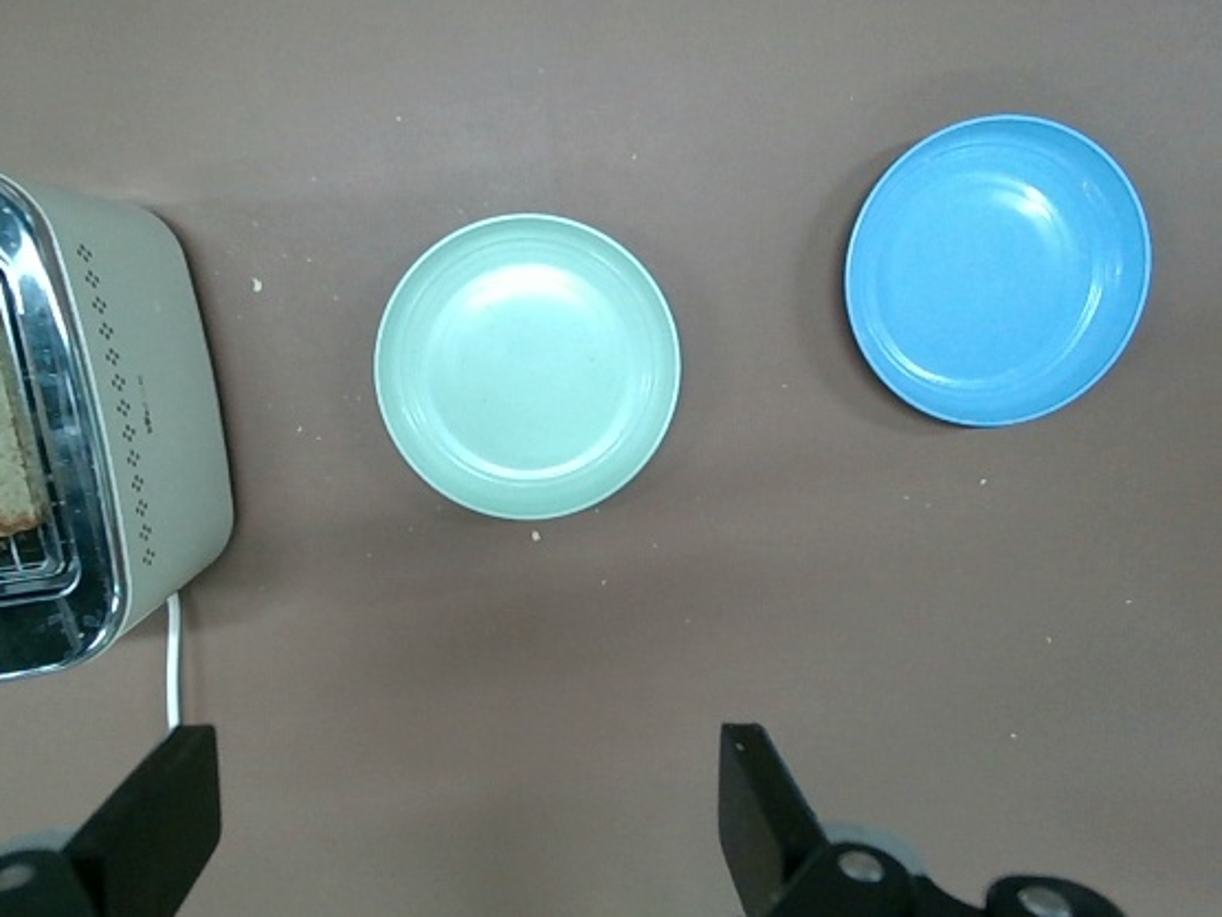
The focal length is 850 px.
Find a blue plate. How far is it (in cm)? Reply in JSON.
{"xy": [998, 240], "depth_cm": 55.7}
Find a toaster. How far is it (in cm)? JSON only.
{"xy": [86, 280], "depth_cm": 41.9}
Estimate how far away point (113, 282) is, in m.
0.44
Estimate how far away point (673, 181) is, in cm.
56.1
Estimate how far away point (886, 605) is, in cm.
60.1
